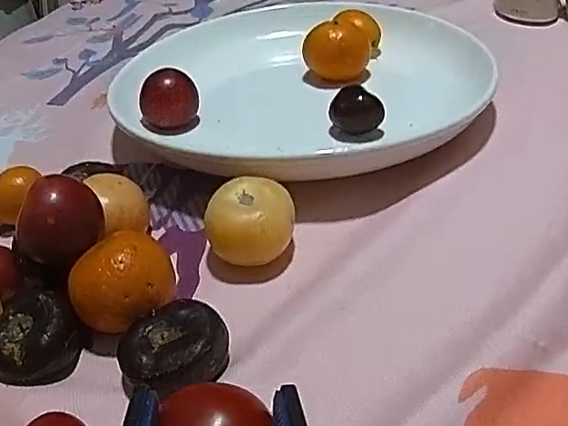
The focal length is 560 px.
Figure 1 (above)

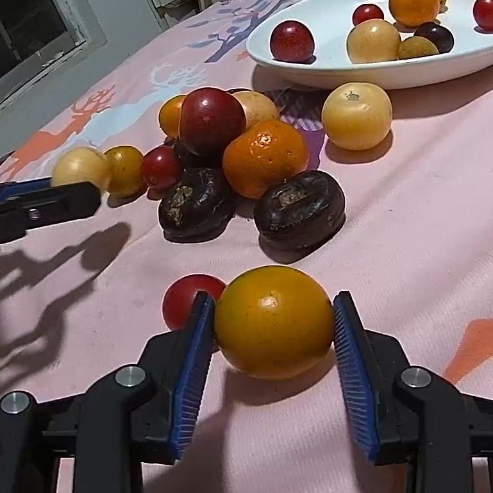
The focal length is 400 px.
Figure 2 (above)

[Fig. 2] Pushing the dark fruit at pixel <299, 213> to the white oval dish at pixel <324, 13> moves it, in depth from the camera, farther
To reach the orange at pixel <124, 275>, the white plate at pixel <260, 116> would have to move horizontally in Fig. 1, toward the left.
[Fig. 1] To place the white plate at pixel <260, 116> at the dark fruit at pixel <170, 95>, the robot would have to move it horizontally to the left in the image.
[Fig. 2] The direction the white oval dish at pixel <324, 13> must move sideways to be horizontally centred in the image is left.
